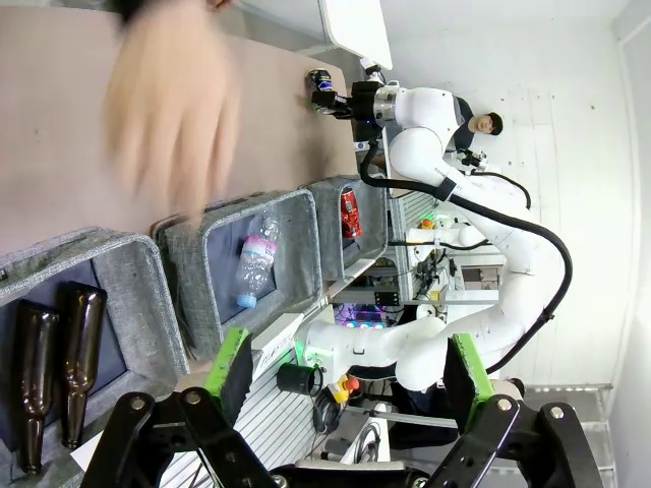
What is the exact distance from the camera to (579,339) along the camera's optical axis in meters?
3.518

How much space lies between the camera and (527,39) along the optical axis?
2.860 meters

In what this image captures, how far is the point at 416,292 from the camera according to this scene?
7.652ft

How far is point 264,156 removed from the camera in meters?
0.704

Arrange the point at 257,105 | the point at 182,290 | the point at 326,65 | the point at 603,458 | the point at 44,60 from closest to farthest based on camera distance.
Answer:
1. the point at 44,60
2. the point at 182,290
3. the point at 257,105
4. the point at 326,65
5. the point at 603,458

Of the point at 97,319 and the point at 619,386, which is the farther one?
the point at 619,386

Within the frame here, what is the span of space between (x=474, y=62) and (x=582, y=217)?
1.933 meters

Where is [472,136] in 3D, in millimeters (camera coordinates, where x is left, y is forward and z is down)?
(-1501, 3447, -1151)

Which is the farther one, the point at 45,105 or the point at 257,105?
the point at 257,105

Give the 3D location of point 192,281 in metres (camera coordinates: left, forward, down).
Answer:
(0.173, 0.459, 0.041)

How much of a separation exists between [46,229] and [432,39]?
3.938m

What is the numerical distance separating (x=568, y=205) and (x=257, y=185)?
3.644m

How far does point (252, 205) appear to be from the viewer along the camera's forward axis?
53.4cm

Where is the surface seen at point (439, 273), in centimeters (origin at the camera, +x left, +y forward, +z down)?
(-84.3, 262.8, 18.1)

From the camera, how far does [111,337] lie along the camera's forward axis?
0.408 m

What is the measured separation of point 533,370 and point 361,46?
14.027 feet

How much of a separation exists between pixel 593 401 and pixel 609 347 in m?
0.734

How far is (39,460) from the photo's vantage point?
27.0cm

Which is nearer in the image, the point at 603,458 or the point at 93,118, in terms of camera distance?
the point at 93,118

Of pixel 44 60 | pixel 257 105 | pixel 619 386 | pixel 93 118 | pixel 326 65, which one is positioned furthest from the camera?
pixel 619 386

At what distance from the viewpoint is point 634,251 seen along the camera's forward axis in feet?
9.710

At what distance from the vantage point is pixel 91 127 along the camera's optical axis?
0.386m

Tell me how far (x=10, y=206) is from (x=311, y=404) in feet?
3.339
